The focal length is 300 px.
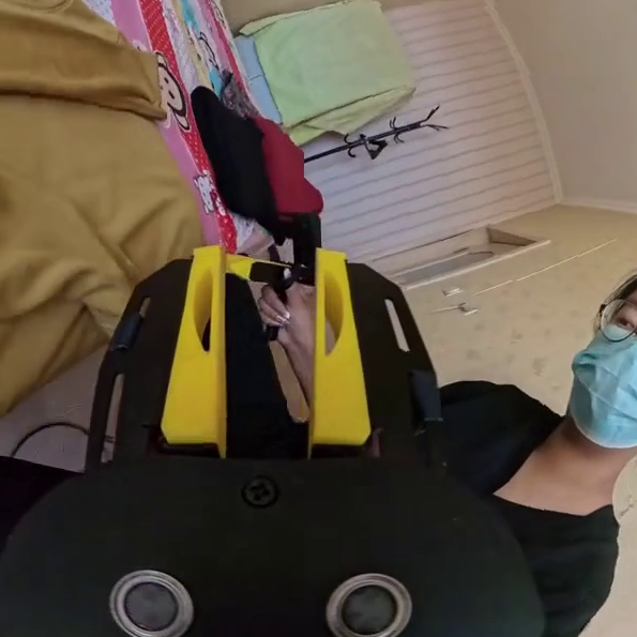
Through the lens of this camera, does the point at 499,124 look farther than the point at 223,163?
Yes

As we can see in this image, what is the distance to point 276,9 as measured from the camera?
58.56 inches

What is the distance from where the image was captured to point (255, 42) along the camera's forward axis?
163.5 centimetres

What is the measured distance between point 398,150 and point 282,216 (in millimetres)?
2084

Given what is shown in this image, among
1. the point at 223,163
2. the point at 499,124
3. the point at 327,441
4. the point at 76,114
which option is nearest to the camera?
the point at 327,441

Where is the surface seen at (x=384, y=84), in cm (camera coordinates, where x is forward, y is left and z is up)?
(187.0, -58.9, 177.4)

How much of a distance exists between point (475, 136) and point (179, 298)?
10.283ft

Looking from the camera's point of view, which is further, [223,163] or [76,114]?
[223,163]

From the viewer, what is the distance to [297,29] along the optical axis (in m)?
1.609

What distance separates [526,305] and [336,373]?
153.9 centimetres

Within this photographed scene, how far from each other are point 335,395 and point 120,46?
53.6 centimetres

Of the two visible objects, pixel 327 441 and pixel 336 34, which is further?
pixel 336 34

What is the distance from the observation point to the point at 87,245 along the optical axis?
0.783 ft

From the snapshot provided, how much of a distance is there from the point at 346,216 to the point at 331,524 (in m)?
2.804

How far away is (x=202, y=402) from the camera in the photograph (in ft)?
0.231

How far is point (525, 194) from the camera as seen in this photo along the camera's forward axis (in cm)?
250.8

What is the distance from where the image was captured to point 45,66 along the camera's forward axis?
0.157m

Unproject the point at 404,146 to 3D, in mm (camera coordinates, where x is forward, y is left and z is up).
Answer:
(2349, -809, 1479)

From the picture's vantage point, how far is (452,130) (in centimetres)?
227.0

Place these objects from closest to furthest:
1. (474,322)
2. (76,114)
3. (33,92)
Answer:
(33,92)
(76,114)
(474,322)

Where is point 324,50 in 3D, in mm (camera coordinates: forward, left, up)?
(1708, -124, 1998)

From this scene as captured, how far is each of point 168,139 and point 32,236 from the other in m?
0.371

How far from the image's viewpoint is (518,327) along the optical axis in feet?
3.782
